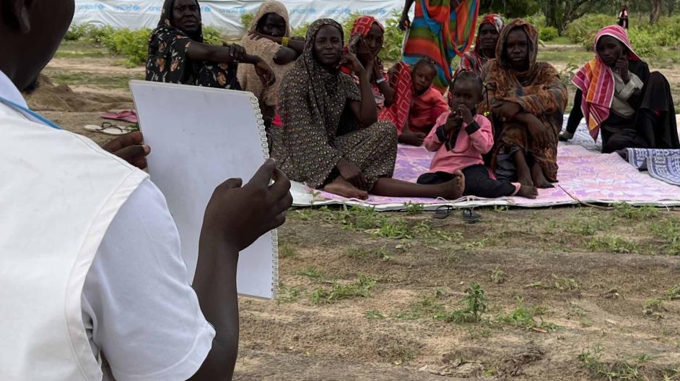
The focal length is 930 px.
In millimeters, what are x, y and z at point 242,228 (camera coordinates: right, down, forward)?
(-126, 49, 1215)

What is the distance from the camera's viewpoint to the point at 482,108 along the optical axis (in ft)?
21.9

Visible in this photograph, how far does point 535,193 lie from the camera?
587cm

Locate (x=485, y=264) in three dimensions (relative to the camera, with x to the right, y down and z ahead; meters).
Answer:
(0.69, 0.35, 4.38)

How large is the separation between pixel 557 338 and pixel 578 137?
5.21 meters

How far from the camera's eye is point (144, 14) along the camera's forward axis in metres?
23.1

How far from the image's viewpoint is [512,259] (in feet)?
14.5

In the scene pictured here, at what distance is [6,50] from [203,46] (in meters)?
5.16

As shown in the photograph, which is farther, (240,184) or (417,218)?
(417,218)

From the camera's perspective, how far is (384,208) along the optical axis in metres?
5.59

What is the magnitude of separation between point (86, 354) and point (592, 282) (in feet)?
11.5

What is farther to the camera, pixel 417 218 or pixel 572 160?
pixel 572 160

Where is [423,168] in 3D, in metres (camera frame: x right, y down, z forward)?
(0.61, -0.16, 6.75)

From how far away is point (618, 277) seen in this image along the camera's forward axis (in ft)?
13.7

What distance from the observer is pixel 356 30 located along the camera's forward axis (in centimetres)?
726

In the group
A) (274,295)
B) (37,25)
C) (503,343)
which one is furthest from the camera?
(503,343)

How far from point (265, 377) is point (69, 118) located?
5427 mm

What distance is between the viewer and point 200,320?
1.02 meters

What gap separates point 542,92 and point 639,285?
267cm

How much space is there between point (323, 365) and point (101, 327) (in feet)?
7.28

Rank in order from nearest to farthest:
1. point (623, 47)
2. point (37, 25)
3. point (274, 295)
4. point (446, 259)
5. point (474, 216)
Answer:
1. point (37, 25)
2. point (274, 295)
3. point (446, 259)
4. point (474, 216)
5. point (623, 47)

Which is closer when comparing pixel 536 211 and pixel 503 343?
pixel 503 343

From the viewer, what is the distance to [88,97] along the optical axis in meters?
9.55
